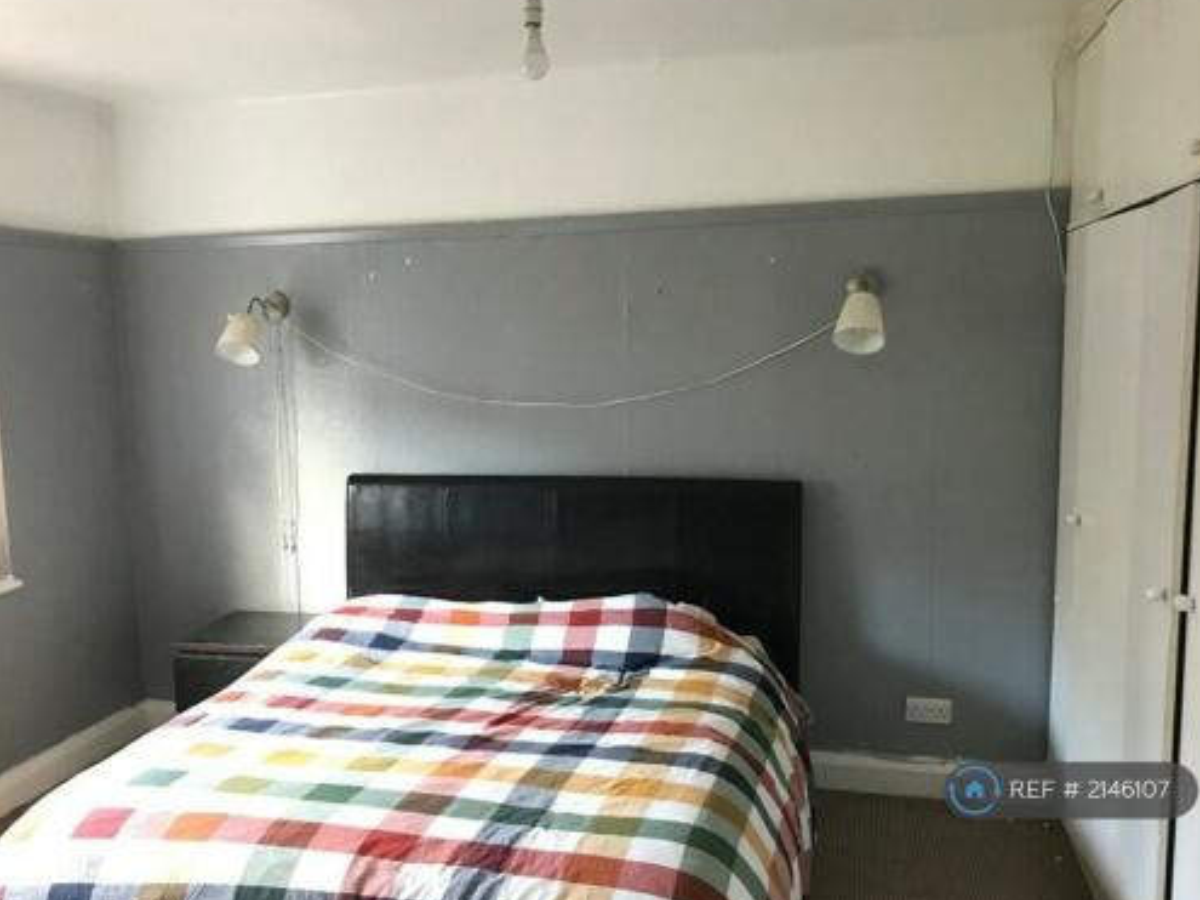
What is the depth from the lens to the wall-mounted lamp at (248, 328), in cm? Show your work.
Edges: (279, 290), (233, 364)
Real size across the view: about 28.4 cm
Size in the image = sqrt((279 - 233)^2 + (364 - 290)^2) = 87 px
Focal length: about 1090 px
Distance from the camera = focal length * real size / size in the image = 1090 * 28.4 / 87 = 355.8 cm
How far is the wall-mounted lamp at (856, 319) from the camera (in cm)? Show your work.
Edges: (862, 272), (862, 356)
Real size across the view: about 23.8 cm
Size in the image = 356 - 272 = 84 px
Distance from the camera = focal length * real size / size in the image = 1090 * 23.8 / 84 = 308.8 cm
